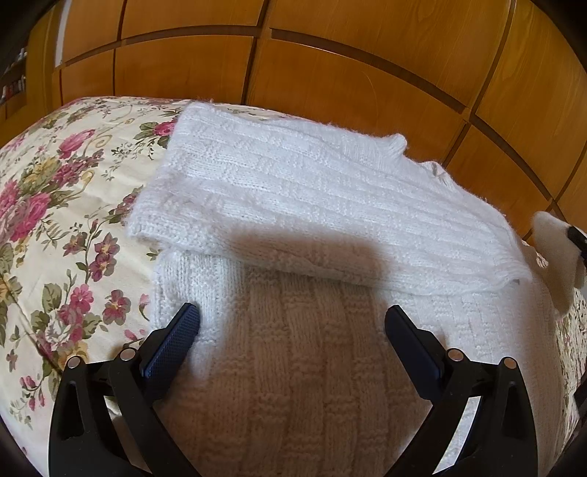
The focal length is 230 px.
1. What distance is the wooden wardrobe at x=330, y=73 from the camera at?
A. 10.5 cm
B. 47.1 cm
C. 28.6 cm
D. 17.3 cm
C. 28.6 cm
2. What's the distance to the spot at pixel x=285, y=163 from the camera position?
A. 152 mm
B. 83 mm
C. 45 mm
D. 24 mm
A. 152 mm
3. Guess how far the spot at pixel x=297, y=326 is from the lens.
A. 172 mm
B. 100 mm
B. 100 mm
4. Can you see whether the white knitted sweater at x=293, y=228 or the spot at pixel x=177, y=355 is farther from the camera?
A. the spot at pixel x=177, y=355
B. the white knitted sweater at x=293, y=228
B. the white knitted sweater at x=293, y=228
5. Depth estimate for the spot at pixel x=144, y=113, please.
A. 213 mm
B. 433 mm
A. 213 mm
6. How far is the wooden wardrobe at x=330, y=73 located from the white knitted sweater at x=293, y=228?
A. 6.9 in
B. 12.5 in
B. 12.5 in
